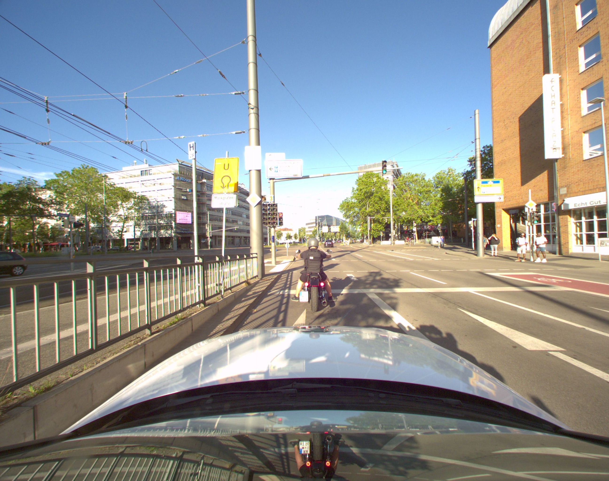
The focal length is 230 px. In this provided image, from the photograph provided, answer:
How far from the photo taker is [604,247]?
1215 centimetres

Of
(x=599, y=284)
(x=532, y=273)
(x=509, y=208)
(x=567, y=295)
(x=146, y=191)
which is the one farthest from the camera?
(x=146, y=191)

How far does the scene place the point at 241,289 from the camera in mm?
5947

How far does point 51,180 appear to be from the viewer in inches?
1969

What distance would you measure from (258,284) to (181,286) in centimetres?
395

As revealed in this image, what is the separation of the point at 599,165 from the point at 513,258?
22.7 feet

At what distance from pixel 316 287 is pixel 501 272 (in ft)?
31.9

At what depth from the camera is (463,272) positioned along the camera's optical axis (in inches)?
400

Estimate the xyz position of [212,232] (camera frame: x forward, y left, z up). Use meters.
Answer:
(75.09, 31.87, 2.07)

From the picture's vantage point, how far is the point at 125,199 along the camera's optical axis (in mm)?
50367

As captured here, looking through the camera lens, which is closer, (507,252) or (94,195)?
(507,252)

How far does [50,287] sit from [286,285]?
20.7ft

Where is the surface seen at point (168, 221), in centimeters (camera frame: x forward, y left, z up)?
(6509, 3996, 499)

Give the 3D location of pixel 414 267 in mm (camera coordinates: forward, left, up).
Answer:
(12424, -5766, -1509)

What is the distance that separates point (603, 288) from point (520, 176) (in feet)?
54.6

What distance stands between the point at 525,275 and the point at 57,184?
76.0 metres

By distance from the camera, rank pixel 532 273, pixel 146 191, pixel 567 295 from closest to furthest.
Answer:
pixel 567 295, pixel 532 273, pixel 146 191

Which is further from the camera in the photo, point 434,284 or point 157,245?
point 157,245

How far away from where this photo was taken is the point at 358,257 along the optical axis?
1902 cm

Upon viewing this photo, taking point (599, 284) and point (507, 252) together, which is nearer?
point (599, 284)

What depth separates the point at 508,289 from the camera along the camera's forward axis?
265 inches

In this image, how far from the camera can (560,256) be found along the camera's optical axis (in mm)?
14686

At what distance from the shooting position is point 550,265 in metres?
12.3
